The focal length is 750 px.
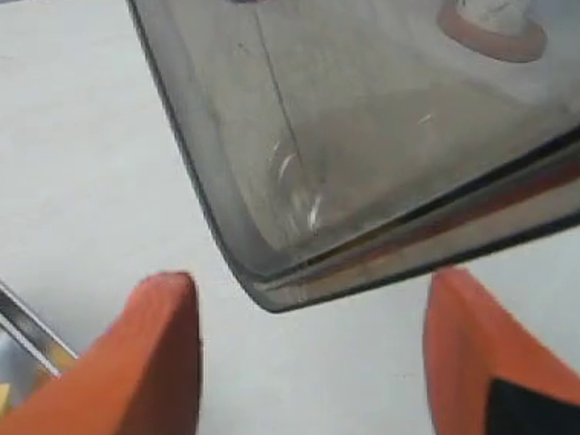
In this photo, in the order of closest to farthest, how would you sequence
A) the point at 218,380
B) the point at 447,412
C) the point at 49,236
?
the point at 447,412, the point at 218,380, the point at 49,236

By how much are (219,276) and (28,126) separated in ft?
0.644

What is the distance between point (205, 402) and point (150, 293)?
290mm

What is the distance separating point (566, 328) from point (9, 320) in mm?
329

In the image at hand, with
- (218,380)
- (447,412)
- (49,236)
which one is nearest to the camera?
(447,412)

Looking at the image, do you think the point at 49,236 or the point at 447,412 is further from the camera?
the point at 49,236

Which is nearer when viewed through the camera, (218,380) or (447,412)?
(447,412)

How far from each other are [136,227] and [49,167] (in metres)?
0.083

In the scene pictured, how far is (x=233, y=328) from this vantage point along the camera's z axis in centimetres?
42.8

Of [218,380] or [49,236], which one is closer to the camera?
[218,380]

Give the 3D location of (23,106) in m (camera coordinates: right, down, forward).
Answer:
(-0.199, -0.083, 0.564)

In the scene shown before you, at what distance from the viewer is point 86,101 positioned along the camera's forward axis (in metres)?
0.588

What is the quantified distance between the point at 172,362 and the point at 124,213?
0.399 metres

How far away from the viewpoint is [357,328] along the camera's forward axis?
0.448 metres

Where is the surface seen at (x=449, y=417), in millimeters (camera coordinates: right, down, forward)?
(22, 28, 109)

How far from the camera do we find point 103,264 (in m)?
0.448

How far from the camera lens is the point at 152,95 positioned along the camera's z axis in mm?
615

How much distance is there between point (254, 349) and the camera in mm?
420

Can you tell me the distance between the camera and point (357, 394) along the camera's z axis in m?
0.409

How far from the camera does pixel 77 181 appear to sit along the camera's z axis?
0.505 meters

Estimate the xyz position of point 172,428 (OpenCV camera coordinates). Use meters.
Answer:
(-0.015, 0.027, 0.103)

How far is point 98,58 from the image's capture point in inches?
25.46

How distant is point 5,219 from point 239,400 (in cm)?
18.5
